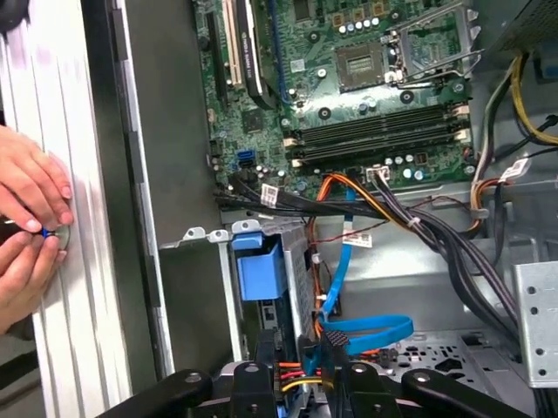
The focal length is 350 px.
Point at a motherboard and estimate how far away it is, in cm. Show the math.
Location: (351, 87)
Edge pixels: (206, 98), (469, 98)
Apparent size = 469 - 206 = 263 px
Real size ≈ 25.0 cm
Distance from the camera = focal length * real size / apparent size = 350 * 25.0 / 263 = 33.3 cm
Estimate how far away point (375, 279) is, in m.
0.343
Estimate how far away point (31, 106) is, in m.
0.446
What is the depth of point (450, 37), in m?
0.302
